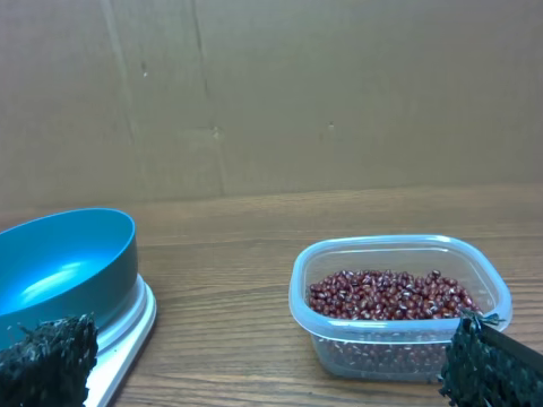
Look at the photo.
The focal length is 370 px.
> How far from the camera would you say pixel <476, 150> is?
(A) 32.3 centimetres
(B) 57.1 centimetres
B
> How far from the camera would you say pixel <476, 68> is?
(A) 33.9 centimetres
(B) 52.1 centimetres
B
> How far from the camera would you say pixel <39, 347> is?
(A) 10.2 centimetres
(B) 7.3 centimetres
B
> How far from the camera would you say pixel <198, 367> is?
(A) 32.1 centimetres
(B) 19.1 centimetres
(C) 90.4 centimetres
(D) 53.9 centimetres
A
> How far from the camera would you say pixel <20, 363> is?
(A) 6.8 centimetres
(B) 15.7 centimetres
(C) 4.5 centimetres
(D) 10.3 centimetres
A
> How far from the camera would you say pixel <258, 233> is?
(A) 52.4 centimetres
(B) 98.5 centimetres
A
